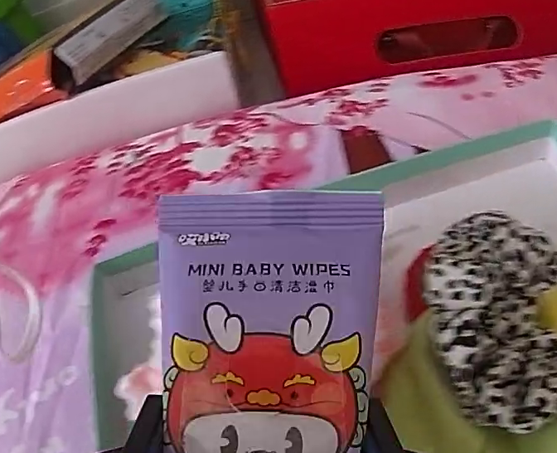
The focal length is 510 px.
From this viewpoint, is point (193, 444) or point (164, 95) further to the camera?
point (164, 95)

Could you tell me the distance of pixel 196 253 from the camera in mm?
129

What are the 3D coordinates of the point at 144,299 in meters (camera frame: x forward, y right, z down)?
(0.283, -0.077, 0.041)

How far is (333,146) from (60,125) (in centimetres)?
23.7

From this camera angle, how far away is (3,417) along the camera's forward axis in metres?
0.25

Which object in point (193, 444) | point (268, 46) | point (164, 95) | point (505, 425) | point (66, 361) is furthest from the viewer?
point (268, 46)

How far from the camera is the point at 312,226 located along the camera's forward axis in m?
0.13

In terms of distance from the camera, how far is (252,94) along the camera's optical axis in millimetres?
490

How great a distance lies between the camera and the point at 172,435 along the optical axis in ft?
0.34

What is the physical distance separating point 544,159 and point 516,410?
198 mm

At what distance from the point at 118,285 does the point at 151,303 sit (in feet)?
0.07

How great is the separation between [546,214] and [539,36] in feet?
0.93

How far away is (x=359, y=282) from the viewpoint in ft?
0.40

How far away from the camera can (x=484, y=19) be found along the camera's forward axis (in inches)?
17.42

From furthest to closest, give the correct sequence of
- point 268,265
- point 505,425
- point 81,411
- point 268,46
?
point 268,46 > point 81,411 > point 505,425 > point 268,265

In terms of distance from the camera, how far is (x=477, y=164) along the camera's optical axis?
0.960 feet

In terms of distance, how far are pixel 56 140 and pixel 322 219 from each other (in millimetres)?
359

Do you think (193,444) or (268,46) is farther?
(268,46)

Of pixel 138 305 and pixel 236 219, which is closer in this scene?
pixel 236 219

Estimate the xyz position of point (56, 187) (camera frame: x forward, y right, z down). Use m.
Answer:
(0.379, -0.176, -0.034)

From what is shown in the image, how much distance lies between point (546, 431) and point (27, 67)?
44.0 cm

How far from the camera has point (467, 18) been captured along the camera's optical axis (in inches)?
17.36

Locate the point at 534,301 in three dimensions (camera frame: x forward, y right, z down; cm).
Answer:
(19.3, 10.7, 2.9)
